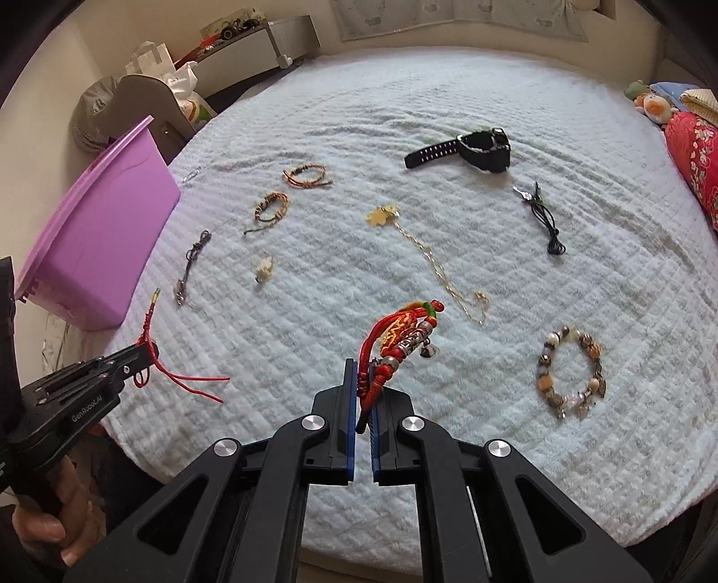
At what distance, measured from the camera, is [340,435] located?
78 millimetres

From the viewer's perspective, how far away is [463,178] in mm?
278

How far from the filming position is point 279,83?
72.4 cm

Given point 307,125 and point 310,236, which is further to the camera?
point 307,125

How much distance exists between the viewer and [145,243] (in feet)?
1.13

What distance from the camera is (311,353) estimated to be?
21.6cm

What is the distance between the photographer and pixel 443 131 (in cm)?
33.4

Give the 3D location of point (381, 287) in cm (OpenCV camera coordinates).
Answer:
(1.7, -1.5, 23.2)

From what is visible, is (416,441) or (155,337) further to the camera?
(155,337)

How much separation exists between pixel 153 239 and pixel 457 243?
0.47 metres

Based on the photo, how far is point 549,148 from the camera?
28.9cm

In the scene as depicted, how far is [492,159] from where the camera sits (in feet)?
0.86

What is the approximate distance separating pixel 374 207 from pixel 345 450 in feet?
0.84

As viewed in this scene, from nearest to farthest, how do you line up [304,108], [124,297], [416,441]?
1. [416,441]
2. [124,297]
3. [304,108]

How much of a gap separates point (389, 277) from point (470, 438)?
144mm

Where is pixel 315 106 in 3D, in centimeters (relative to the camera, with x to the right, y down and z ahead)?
(-10.0, -44.5, 49.2)

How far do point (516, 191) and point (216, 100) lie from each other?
4.015 ft
